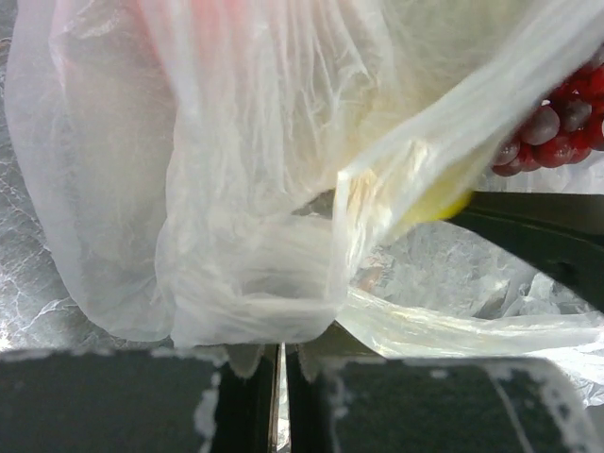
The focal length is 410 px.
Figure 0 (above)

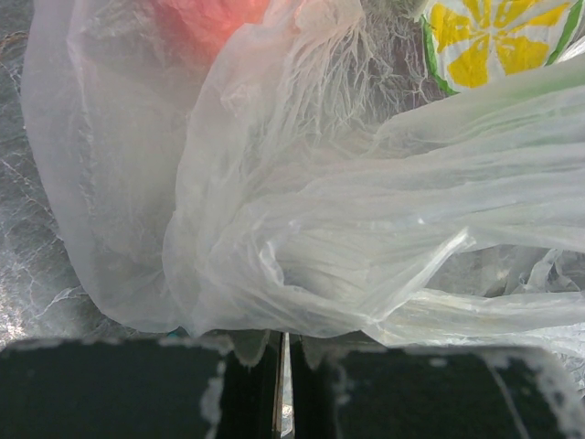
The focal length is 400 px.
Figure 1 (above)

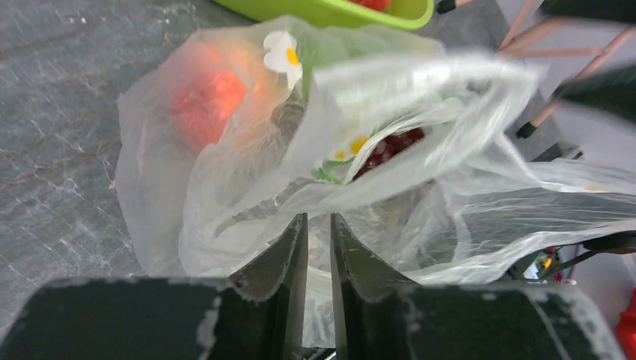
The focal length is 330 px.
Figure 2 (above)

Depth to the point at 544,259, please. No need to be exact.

48 cm

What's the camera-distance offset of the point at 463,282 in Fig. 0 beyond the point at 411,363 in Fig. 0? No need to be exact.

21 cm

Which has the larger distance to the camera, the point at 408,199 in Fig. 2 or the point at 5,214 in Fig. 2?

the point at 408,199 in Fig. 2

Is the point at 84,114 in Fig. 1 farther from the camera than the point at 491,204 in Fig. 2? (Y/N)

N

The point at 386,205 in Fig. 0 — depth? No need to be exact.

12 cm

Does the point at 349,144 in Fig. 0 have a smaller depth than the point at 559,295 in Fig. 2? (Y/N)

N

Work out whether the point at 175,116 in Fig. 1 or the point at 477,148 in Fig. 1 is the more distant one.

the point at 175,116 in Fig. 1

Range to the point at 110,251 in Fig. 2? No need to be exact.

22 cm

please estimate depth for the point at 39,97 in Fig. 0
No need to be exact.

15 cm

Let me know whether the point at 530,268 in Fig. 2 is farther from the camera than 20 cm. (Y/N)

Y

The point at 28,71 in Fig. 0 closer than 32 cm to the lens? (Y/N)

Y

